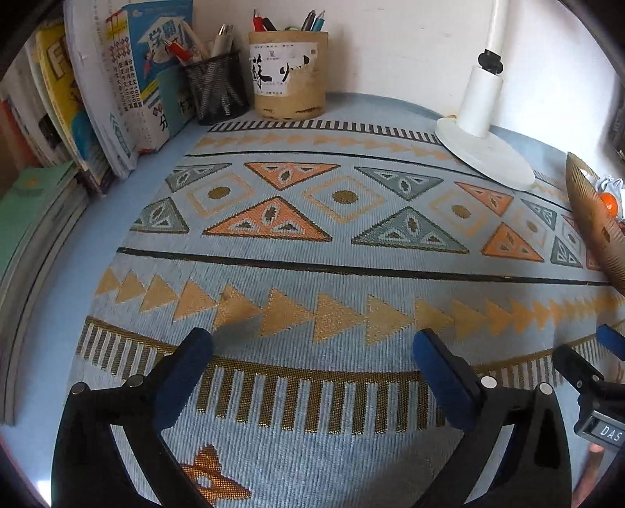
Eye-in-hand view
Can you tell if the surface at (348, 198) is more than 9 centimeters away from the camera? yep
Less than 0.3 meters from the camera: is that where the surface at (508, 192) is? yep
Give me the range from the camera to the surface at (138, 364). 0.099 meters or so.
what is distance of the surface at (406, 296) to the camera 0.126 meters, roughly.
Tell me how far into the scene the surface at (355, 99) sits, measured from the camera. It's roughly 0.294 meters from the lens.
